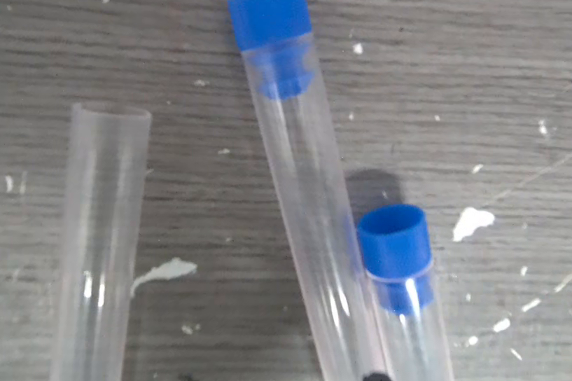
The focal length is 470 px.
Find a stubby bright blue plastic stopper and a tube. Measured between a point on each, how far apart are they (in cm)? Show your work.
Stubby bright blue plastic stopper: pixel (392, 230), depth ≈ 10.1 cm
Tube: pixel (107, 143), depth ≈ 10.3 cm
Gap across the image ≈ 6.4 cm
Depth gap = 10.3 - 10.1 = 0.2 cm
Total distance = √(gap across the image² + depth gap²) = √(6.4² + 0.2²) = 6.4 cm
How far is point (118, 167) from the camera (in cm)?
10.4
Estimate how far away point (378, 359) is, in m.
0.116
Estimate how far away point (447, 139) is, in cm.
11.3
